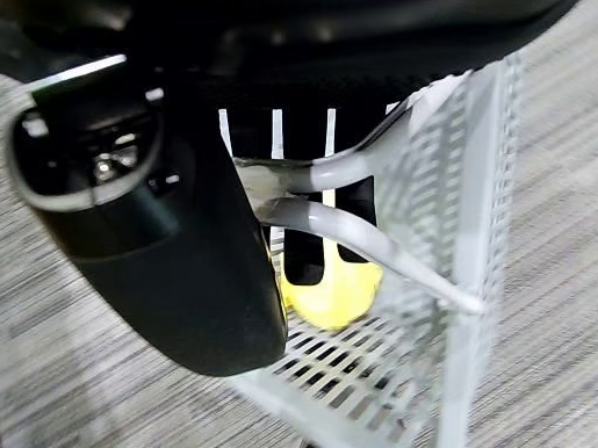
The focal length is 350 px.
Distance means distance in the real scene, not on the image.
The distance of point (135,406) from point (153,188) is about 66.3 cm.
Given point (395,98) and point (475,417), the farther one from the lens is point (475,417).
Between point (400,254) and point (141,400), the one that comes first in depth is point (400,254).
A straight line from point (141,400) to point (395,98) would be 66.8 cm long.
